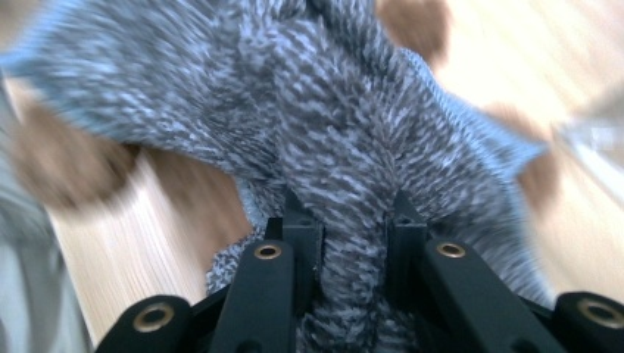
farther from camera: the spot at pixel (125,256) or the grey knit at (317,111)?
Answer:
The spot at pixel (125,256).
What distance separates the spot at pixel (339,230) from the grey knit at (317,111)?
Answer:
3.1 cm.
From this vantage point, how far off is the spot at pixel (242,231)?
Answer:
20.5 cm.
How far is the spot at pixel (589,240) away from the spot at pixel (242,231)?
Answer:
24.0 cm.
